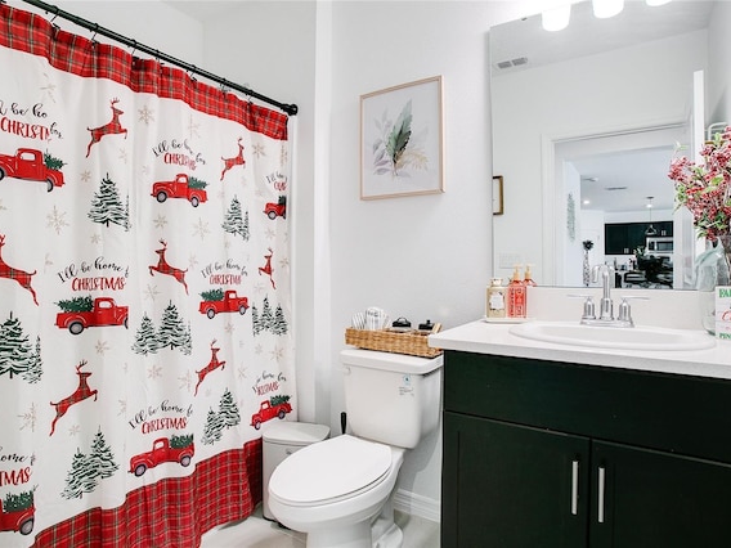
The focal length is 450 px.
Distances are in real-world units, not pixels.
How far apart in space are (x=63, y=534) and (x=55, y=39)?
164cm

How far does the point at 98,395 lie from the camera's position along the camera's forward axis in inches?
60.8

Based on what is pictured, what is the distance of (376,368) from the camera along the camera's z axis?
1.84 m

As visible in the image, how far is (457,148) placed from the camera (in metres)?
2.04

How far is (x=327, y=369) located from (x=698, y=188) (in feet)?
5.73

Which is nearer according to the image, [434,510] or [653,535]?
[653,535]

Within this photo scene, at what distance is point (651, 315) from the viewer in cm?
166

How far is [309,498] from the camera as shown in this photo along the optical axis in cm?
145

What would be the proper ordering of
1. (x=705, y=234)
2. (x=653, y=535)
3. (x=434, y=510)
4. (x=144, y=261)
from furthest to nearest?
(x=434, y=510), (x=144, y=261), (x=705, y=234), (x=653, y=535)

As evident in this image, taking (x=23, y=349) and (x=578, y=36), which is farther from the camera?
(x=578, y=36)

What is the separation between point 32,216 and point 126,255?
305 mm

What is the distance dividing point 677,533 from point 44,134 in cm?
211

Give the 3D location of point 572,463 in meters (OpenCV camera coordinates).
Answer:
(0.56, 0.52, 1.25)

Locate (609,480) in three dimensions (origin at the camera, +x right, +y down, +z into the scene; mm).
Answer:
(639, 542, 1210)

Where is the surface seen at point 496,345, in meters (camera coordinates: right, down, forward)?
(0.38, 0.21, 1.35)

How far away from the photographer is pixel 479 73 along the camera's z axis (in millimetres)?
1989

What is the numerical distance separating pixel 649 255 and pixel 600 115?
1.82 ft

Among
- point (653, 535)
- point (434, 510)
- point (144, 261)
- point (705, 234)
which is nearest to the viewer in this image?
point (653, 535)

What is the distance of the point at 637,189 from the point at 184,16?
2581mm

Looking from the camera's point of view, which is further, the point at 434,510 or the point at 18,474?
the point at 434,510

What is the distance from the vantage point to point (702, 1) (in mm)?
1581

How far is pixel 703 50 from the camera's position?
5.16 feet

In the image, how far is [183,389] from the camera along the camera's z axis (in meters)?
1.81
